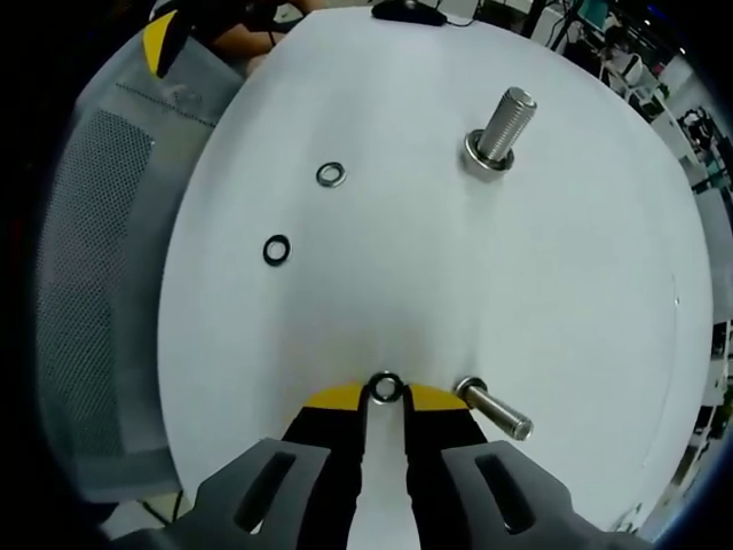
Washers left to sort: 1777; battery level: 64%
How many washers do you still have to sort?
1777 washers

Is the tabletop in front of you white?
Yes, the tabletop is white.

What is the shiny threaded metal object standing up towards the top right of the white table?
A bolt

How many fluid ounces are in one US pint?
16 fluid ounces

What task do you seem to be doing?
I seem to be picking up small rings, perhaps to fit them onto bolts.

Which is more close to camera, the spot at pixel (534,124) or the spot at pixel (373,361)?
spot at pixel (373,361)

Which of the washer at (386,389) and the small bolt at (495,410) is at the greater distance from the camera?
washer

